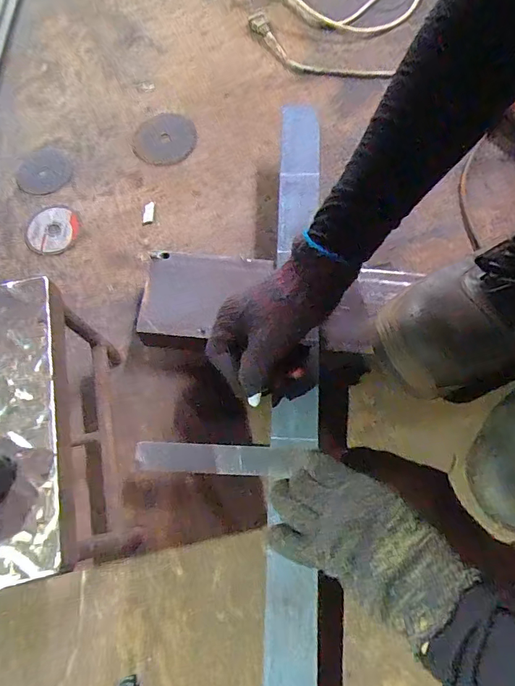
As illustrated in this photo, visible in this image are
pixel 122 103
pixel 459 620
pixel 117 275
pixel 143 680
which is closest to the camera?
pixel 459 620

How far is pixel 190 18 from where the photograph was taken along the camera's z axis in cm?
70.6

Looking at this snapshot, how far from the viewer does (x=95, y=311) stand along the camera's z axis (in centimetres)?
53.3

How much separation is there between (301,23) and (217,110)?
21.4cm

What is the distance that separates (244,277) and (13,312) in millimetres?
236

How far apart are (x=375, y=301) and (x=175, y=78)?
1.579ft

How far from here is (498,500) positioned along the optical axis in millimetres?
393

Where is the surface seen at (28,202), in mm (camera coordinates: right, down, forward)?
(-318, -195, 594)

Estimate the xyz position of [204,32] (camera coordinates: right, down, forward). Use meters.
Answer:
(-0.086, -0.502, 0.692)

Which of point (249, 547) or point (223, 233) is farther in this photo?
point (223, 233)

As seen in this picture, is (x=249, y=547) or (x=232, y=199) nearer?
(x=249, y=547)

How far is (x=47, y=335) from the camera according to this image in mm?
319

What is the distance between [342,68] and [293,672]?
29.95 inches

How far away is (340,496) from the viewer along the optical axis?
33.5cm

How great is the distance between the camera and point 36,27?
0.743 metres

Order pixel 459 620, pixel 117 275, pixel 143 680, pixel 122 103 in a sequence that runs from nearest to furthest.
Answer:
1. pixel 459 620
2. pixel 143 680
3. pixel 117 275
4. pixel 122 103

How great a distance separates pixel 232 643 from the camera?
0.412 meters

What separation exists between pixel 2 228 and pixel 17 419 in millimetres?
390

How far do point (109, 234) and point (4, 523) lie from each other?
394mm

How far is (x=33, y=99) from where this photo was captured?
0.659 metres

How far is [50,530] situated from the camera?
276 mm

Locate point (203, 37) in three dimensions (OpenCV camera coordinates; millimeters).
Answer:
(-88, -491, 690)

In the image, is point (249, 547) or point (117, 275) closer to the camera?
point (249, 547)
